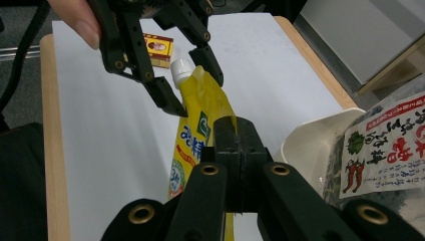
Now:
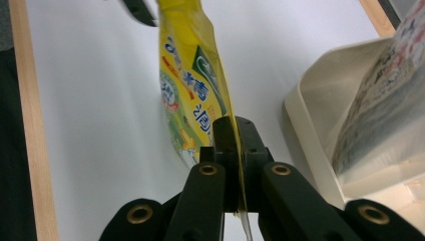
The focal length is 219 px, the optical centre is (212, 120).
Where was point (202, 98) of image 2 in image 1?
hidden
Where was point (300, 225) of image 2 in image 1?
on the gripper
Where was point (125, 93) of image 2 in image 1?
[138, 163]
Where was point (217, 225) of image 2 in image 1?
on the gripper
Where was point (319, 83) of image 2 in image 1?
[298, 145]
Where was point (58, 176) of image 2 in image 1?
out of view
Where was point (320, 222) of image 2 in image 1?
on the gripper
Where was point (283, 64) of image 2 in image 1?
[267, 131]
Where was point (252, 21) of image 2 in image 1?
[239, 97]
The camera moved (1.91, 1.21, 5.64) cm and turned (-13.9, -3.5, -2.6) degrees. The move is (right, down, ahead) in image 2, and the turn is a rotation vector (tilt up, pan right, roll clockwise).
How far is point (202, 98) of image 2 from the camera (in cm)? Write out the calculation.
Same point in image 1: hidden, so can't triangulate
Depth by eye ≈ 12.5 cm
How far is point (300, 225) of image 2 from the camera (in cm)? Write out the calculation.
Same point in image 1: it moves with the camera, so can't triangulate
Depth by eye ≈ 4.9 cm
